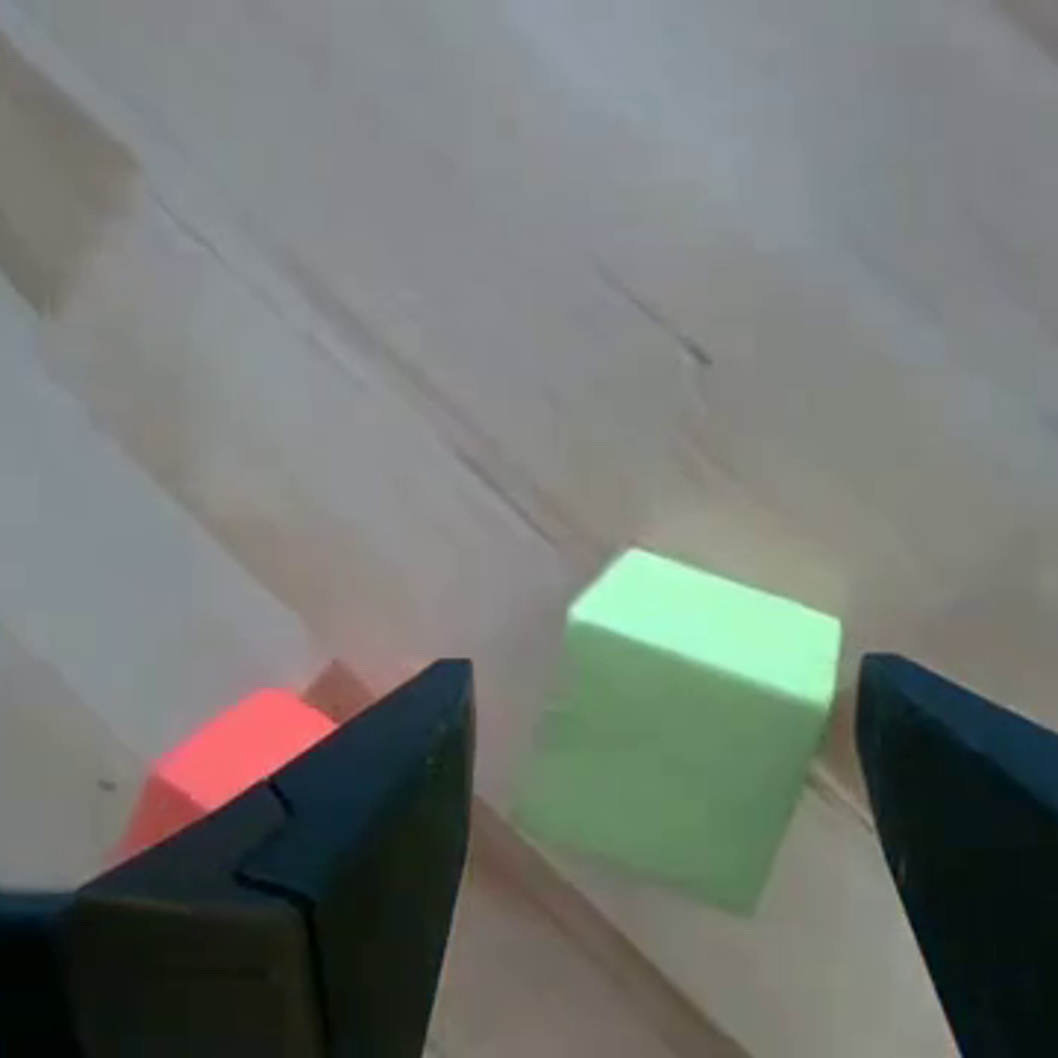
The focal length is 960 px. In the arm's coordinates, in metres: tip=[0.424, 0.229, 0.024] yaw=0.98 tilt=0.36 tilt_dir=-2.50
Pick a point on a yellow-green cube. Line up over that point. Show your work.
Yellow-green cube: pixel (677, 724)
Where the gripper would land: (677, 690)
Offset right in the picture ≈ 0.003 m
Offset up in the picture ≈ 0.001 m
Picture right, in the arm's axes = (cos(yaw), sin(yaw)) = (cos(0.98), sin(0.98)) = (0.557, 0.830)
Picture up, in the arm's axes = (-sin(yaw), cos(yaw)) = (-0.830, 0.557)
Move = offset right * picture right + offset up * picture up = 0.003 * (0.557, 0.830) + 0.001 * (-0.830, 0.557) = (0.001, 0.003) m
Target = tip + move = (0.424, 0.229) + (0.001, 0.003) = (0.425, 0.232) m
Distance to move = sqrt(0.001^2 + 0.003^2) = 0.003 m
Lined up already (within 0.02 m)? 0.003 < 0.02, so yes
